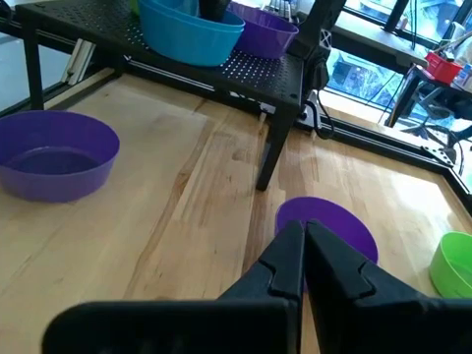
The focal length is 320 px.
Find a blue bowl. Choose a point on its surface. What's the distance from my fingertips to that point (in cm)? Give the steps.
Where the fingertips would meet: pixel (305, 232), depth ≈ 10.9 cm
Blue bowl: pixel (196, 40), depth ≈ 33.0 cm
Ahead = object depth - fingertip depth = 33.0 - 10.9 = 22.1 cm
Right of the fingertips ≈ -9.3 cm
Down from the fingertips ≈ -16.1 cm
Distance = sqrt(ahead^2 + right^2 + down^2) = sqrt(22.1^2 + (-9.3)^2 + (-16.1)^2) = 28.9 cm
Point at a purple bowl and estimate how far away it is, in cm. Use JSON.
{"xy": [49, 148], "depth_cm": 36.2}
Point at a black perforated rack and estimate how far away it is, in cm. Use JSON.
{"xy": [99, 21], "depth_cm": 36.0}
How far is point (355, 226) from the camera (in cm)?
37.9
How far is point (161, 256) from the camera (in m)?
0.307
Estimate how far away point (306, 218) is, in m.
0.391
